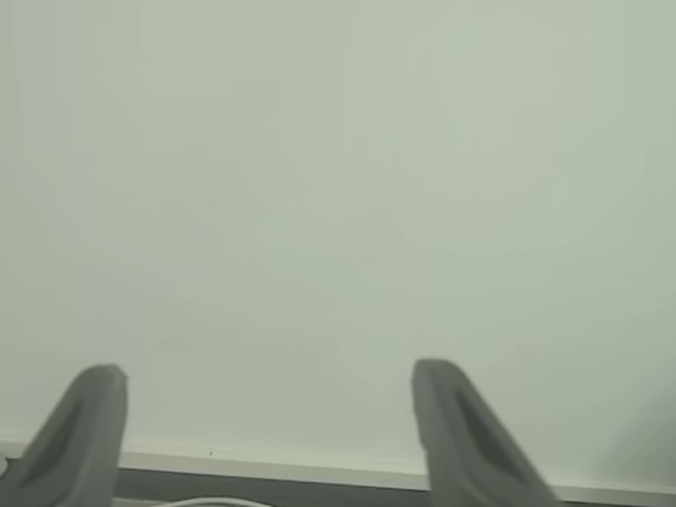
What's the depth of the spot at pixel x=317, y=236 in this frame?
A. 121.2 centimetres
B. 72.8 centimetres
B.
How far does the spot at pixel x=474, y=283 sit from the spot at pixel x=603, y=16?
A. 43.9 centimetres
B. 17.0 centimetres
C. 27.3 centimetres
C.
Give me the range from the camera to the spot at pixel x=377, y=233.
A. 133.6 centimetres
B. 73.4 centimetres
B.
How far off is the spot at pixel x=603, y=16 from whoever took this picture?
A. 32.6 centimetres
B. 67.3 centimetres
B.
